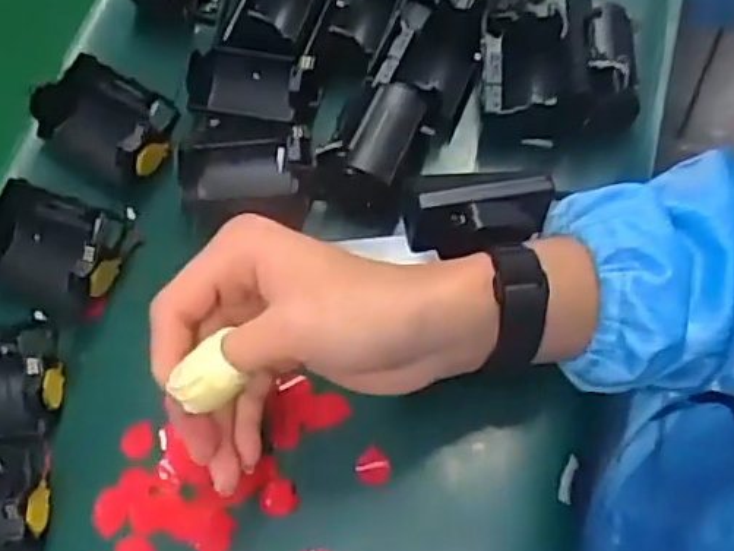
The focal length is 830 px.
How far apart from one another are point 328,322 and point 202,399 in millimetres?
59

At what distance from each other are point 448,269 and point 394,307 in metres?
0.036

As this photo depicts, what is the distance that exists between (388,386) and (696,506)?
10.96 inches

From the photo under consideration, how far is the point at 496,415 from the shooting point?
16.02 inches

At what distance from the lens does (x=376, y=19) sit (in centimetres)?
51.8

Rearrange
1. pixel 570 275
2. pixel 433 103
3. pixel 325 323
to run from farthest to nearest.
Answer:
pixel 433 103, pixel 570 275, pixel 325 323

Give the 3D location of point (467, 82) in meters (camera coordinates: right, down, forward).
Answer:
(0.059, -0.114, 0.489)

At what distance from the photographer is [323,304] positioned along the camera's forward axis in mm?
325

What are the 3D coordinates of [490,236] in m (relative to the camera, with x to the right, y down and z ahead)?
(0.055, -0.018, 0.371)

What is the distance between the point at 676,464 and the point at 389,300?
325mm

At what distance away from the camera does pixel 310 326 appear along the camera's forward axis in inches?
12.55

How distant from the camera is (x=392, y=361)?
0.346 m

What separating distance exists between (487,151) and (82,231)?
0.229 metres

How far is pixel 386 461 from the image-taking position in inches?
15.95

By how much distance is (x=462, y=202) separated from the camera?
38.3cm

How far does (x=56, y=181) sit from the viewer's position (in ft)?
1.630

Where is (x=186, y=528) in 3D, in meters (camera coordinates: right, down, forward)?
(-0.087, 0.122, 0.405)

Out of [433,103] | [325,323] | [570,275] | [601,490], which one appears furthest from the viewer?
[601,490]

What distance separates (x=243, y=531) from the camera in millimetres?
402

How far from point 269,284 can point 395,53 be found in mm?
203

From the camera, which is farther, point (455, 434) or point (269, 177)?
point (269, 177)

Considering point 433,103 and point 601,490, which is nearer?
point 433,103

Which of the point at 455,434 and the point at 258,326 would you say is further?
the point at 455,434
